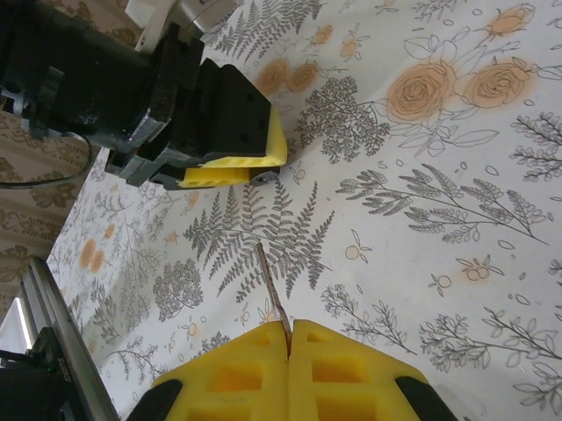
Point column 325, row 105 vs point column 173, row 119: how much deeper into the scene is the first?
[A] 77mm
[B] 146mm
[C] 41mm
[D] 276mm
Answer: [A]
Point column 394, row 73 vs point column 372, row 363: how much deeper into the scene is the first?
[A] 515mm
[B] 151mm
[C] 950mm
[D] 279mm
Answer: [B]
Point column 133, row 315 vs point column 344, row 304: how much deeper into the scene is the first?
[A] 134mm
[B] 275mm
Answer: [A]
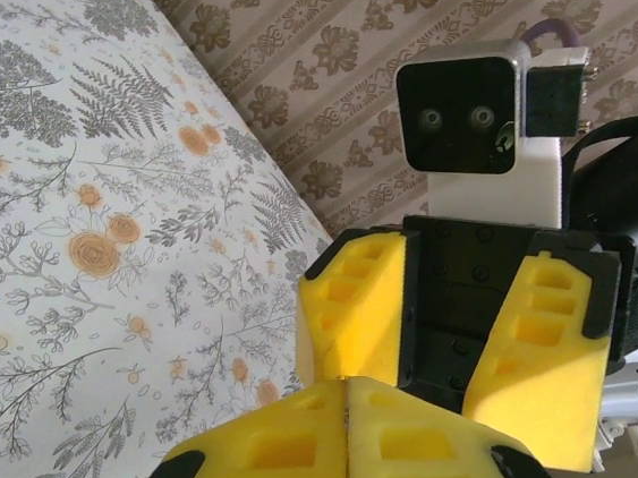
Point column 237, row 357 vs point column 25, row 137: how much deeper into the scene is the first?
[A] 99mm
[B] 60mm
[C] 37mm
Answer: [B]
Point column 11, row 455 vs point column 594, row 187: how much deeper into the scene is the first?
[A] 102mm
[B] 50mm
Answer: [B]
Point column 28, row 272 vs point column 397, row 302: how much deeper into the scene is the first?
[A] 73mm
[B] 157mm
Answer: [B]
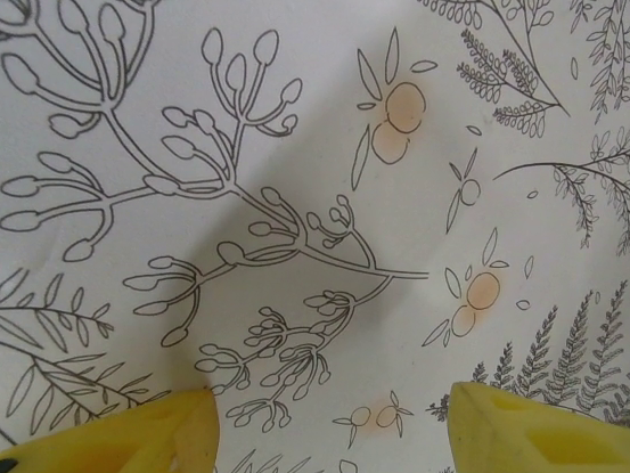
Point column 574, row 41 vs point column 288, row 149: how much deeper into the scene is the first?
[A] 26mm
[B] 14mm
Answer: [A]
